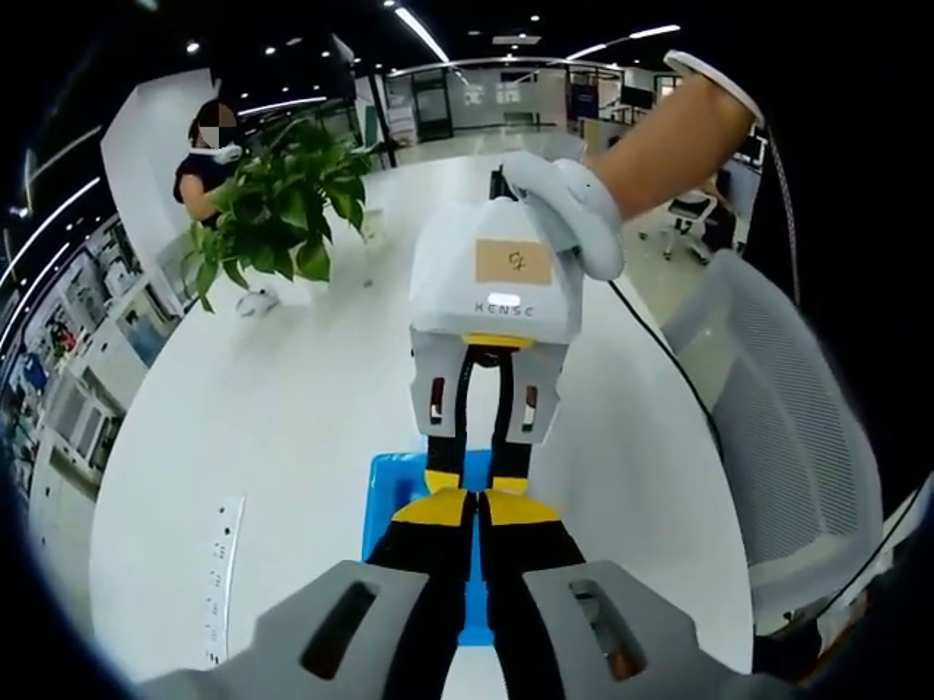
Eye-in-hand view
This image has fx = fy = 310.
Seen from the camera, the tan sticker lies at a depth of 9.8 centimetres.
Measured in 3D, the distance from the blue container at (397,474) to the tan sticker at (504,261) is 25.2 centimetres.
The true length of the tan sticker, not its pixel size, is 2.5 centimetres.
